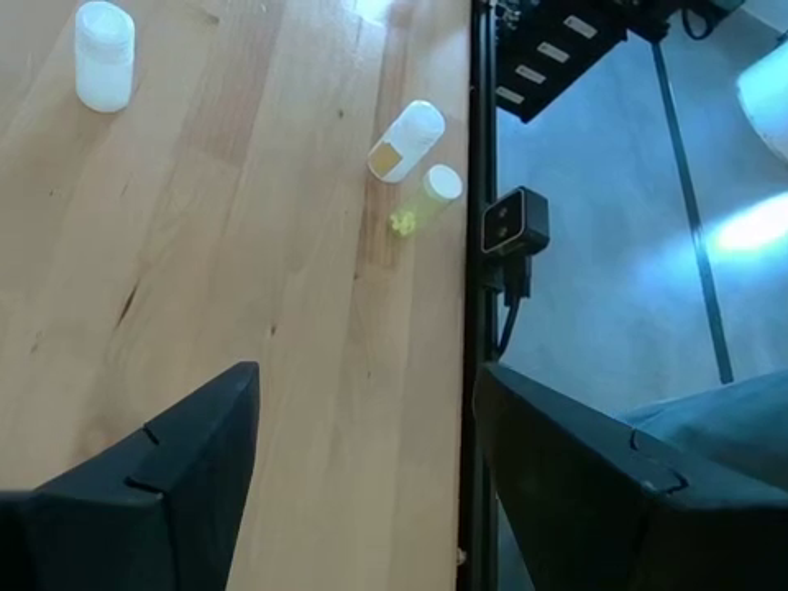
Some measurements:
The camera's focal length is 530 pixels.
Is a small leftward camera yaw a good way to centre the white bottle at pixel [105, 32]?
yes
Taking x as the pixel column, increasing rightward, which object would argmax over x return: the white bottle at pixel [105, 32] or the small whitish bottle at pixel [416, 130]?
the small whitish bottle
